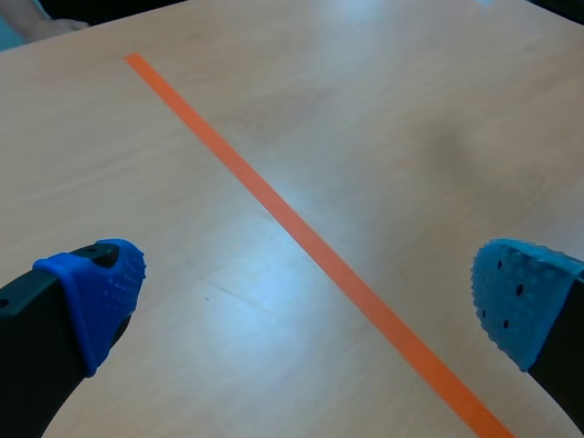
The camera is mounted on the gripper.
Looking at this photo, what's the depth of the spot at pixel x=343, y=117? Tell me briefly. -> 19.1 inches.
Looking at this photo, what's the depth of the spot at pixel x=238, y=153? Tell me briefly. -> 17.2 inches.
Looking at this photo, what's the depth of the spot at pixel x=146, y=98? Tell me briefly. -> 19.1 inches.
